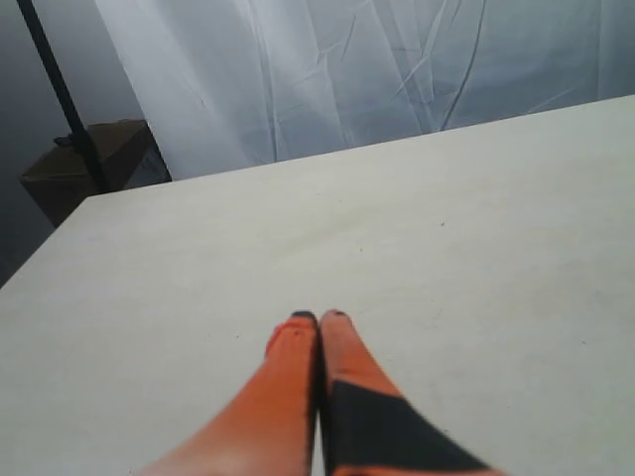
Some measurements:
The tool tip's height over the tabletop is 18.9 cm.
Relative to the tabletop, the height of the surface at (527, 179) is 0.0 cm.
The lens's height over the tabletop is 27.5 cm.
